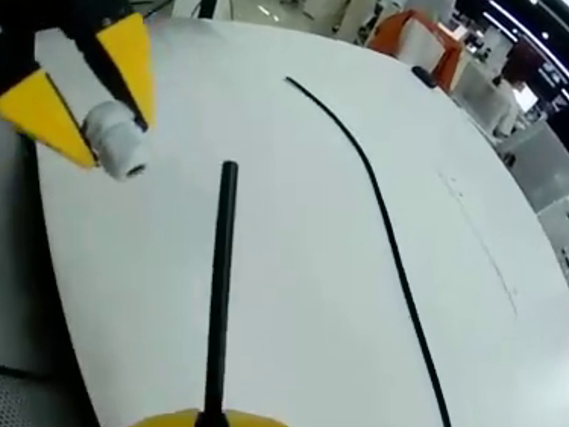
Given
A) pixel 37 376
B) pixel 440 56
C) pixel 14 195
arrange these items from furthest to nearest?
pixel 440 56, pixel 14 195, pixel 37 376

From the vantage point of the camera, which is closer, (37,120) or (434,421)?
(37,120)

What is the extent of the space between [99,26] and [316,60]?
58.1 cm

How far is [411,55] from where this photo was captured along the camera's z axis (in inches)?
77.47

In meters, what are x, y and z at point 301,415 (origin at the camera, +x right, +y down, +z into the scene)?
(0.018, 0.140, 0.194)

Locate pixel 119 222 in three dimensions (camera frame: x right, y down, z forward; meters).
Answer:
(-0.126, 0.004, 0.223)

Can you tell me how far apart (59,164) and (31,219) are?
0.061m

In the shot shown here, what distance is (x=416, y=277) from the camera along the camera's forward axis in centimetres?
33.4

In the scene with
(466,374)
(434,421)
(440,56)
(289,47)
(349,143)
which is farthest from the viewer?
(440,56)

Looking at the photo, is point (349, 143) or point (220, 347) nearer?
point (220, 347)

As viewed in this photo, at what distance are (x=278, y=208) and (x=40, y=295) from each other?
21.6 centimetres

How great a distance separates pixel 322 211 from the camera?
323 mm

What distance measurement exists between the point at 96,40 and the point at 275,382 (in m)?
0.225

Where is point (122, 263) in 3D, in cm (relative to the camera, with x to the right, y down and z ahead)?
(-11.5, 3.4, 20.5)

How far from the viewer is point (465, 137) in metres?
0.787

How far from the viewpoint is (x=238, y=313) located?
0.222 m

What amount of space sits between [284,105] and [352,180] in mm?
139

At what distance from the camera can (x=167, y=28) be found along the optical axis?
1.557 ft

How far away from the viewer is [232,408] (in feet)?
0.587

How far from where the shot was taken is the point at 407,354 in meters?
0.267

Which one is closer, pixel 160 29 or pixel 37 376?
pixel 37 376

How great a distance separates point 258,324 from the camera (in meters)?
0.223

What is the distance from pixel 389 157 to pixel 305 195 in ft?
0.670
